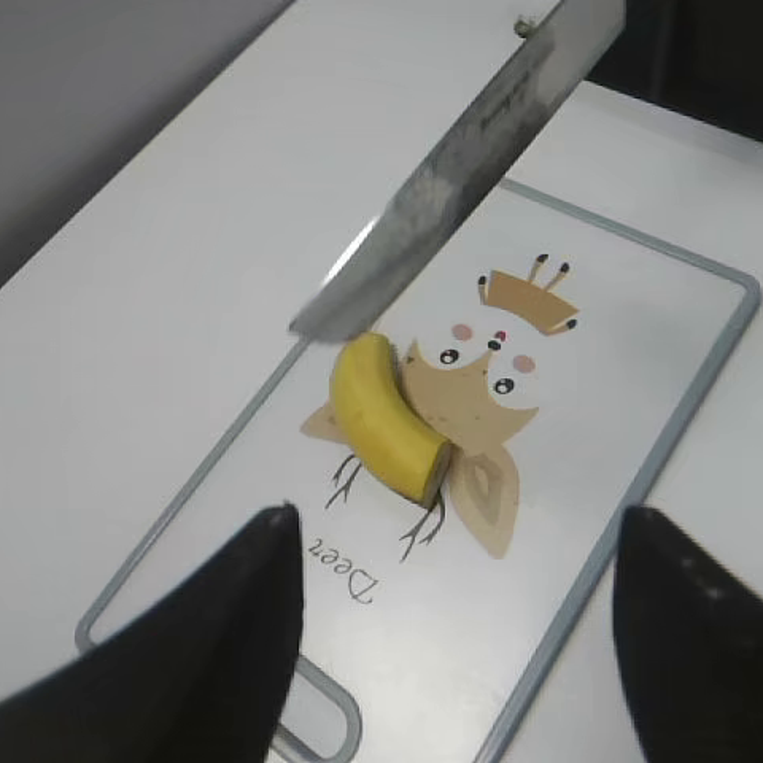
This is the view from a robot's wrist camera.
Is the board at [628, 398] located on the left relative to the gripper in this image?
nope

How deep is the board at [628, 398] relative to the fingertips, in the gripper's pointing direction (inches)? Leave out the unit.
10.8

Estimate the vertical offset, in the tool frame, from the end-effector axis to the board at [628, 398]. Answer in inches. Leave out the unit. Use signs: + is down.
3.5

